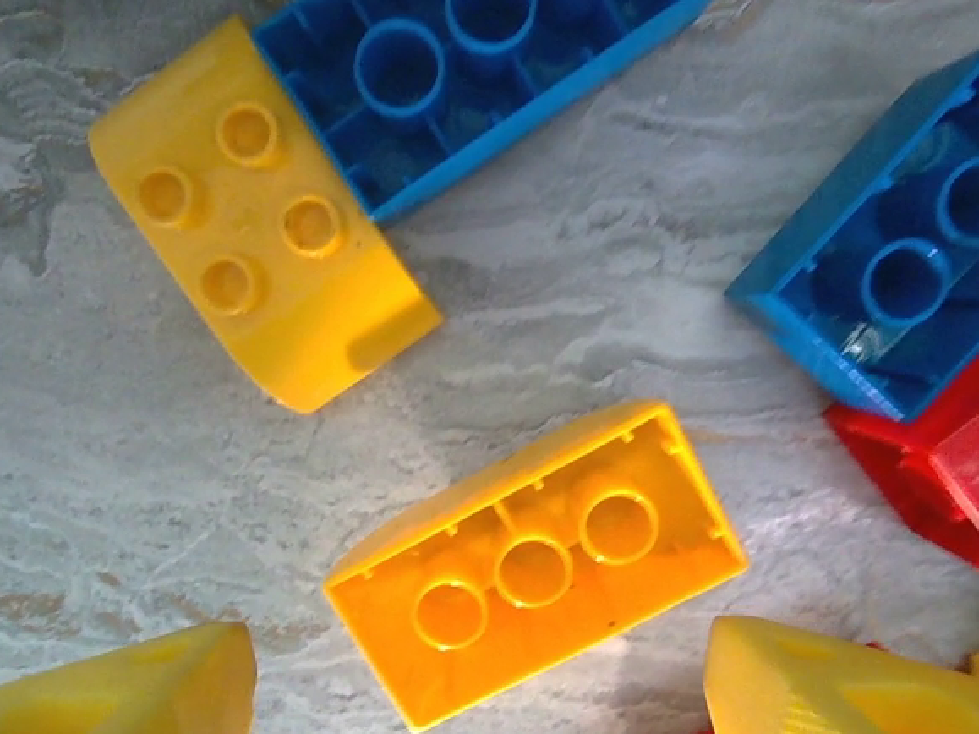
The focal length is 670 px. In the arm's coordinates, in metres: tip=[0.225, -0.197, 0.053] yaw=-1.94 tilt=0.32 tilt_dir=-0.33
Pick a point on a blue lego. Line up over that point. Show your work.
Blue lego: pixel (381, 109)
Going straight down, the gripper lands at: (477, 596)
Gap right in the picture ≈ -0.014 m
Gap up in the picture ≈ 0.077 m
Picture right, in the arm's axes = (cos(yaw), sin(yaw)) = (cos(-1.94), sin(-1.94)) = (-0.361, -0.933)
Picture up, in the arm's axes = (-sin(yaw), cos(yaw)) = (0.933, -0.361)
Move = gap right × picture right + gap up × picture up = -0.014 × (-0.361, -0.933) + 0.077 × (0.933, -0.361) = (0.077, -0.015) m
Target = tip + move = (0.225, -0.197) + (0.077, -0.015) = (0.302, -0.212) m
Distance to move = √(0.077² + (-0.015)²) = 0.078 m
Lined up before moving (within 0.02 m)? 0.078 ≥ 0.02, so no
